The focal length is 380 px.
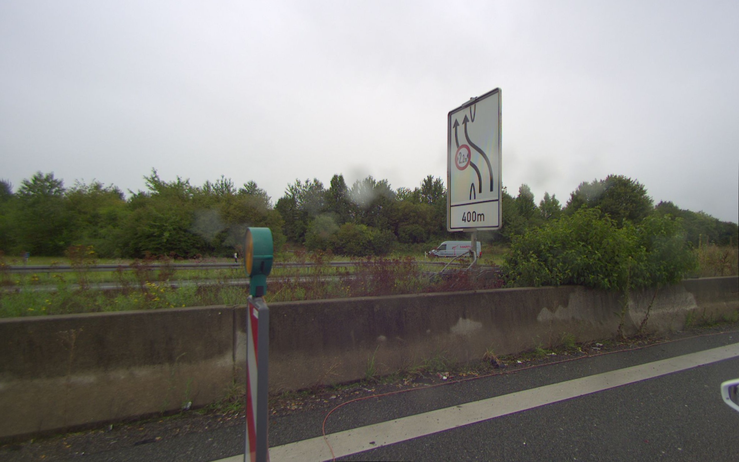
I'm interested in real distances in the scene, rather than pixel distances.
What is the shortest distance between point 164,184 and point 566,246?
122 ft

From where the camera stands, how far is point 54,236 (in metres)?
33.9

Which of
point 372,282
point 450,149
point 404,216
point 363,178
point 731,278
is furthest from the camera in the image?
point 404,216

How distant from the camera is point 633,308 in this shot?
6.25m

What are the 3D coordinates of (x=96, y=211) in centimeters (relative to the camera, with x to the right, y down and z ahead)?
(-2540, -198, 3494)

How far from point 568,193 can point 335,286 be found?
226ft

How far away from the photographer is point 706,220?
2456 inches

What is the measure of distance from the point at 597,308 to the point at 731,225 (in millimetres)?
80743

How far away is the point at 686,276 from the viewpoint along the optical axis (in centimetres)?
700

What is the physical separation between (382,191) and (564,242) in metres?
57.8

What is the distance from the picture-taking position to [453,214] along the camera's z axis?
20.9ft

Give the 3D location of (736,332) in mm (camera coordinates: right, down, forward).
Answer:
(5887, 1538, 6134)

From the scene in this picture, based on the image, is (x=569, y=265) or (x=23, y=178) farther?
(x=23, y=178)

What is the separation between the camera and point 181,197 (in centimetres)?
3661

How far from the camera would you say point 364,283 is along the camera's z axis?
464 centimetres

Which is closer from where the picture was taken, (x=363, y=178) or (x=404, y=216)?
(x=363, y=178)

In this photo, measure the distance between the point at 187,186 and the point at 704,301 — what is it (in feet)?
133

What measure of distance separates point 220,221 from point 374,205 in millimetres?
30773

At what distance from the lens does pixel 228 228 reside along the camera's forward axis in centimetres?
3247

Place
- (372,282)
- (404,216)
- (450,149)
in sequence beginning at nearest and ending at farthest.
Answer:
(372,282) < (450,149) < (404,216)

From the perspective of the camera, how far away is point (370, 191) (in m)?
62.8

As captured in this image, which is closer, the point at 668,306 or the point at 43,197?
the point at 668,306

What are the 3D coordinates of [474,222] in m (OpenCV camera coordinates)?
(1.60, -0.17, 5.95)
